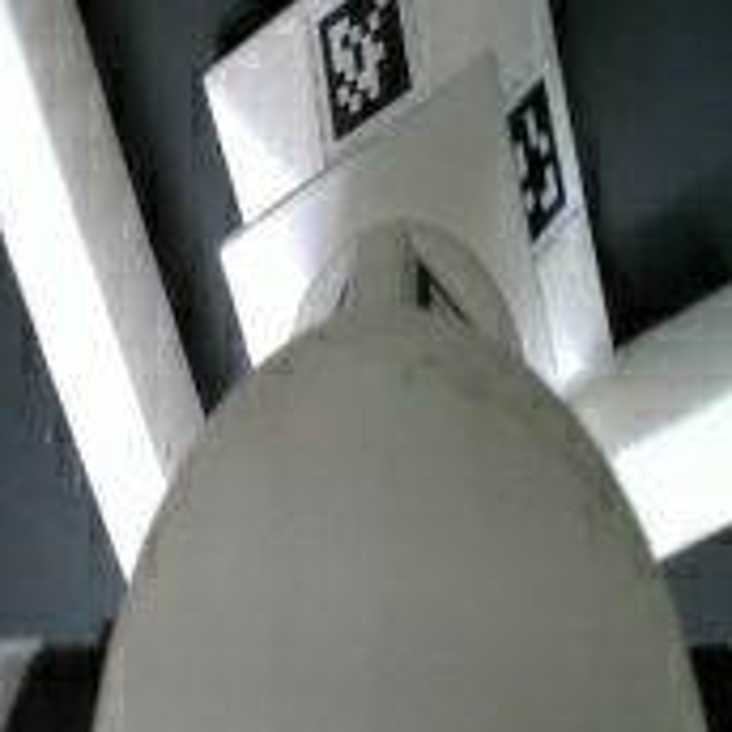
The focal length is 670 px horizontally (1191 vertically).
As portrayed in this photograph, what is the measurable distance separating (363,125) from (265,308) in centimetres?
5.6

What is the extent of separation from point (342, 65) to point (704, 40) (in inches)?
3.66

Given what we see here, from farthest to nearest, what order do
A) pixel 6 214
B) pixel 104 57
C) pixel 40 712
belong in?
1. pixel 104 57
2. pixel 6 214
3. pixel 40 712

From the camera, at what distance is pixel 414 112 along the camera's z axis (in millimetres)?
128

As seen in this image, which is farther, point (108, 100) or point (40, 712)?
point (108, 100)

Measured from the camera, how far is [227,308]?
203 mm

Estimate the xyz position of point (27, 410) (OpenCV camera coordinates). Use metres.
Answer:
(-0.111, 0.008, 0.217)

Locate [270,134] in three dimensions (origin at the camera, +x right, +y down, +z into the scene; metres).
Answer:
(-0.027, -0.037, 0.188)

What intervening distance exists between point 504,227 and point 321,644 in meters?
0.081

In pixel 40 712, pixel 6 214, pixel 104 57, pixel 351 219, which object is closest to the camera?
pixel 40 712

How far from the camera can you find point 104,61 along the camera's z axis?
0.188 metres

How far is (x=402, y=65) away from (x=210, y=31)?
0.176 ft

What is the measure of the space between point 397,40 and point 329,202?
55 millimetres

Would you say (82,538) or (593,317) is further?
(82,538)

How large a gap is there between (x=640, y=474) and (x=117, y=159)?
0.484 ft

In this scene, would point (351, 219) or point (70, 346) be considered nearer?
point (351, 219)

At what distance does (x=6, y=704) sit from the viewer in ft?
0.286

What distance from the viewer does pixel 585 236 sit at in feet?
0.598

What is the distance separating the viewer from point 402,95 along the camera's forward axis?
179 mm

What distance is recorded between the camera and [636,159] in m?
0.184

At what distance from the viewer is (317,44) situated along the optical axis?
181 mm

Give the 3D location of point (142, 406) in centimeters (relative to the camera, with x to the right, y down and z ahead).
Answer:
(-6.0, 0.6, 18.0)

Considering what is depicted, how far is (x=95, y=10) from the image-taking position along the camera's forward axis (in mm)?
184
